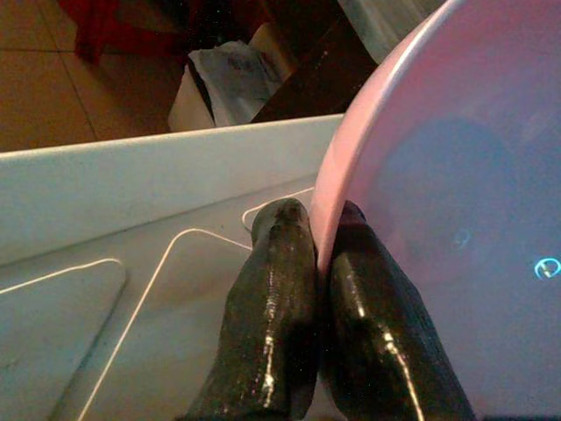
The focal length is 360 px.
The photo places the spot at pixel (362, 246) at a depth of 2.6 inches.
From the lens, the spot at pixel (243, 90) is about 34.2 inches away.
Going straight from the spot at pixel (512, 132) to the spot at pixel (362, 246) covers 3.8 inches.
Between the spot at pixel (503, 109) and the spot at pixel (326, 311), the object deeper in the scene is the spot at pixel (503, 109).
The spot at pixel (512, 132) lies at roughly 4.9 inches from the camera.
The spot at pixel (478, 130) lies at roughly 4.9 inches from the camera.
From where the picture was taken, the spot at pixel (387, 231) is about 4.9 inches away.
